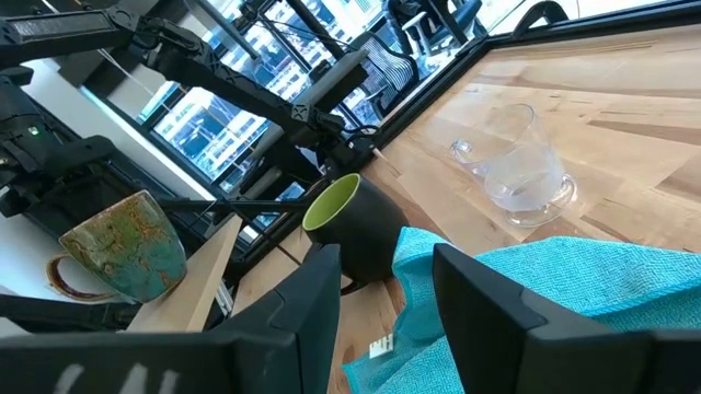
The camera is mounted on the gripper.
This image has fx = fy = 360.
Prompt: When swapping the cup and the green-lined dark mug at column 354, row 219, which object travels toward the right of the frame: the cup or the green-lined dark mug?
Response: the cup

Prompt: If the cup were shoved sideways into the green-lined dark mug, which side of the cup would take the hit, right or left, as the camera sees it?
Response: right

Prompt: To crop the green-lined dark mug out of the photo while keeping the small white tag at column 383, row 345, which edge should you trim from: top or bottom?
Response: top

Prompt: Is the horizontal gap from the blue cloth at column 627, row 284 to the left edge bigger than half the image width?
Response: yes

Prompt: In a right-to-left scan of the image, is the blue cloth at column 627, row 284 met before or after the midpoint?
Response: before

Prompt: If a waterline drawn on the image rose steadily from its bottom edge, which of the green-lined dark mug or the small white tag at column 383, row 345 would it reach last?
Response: the green-lined dark mug

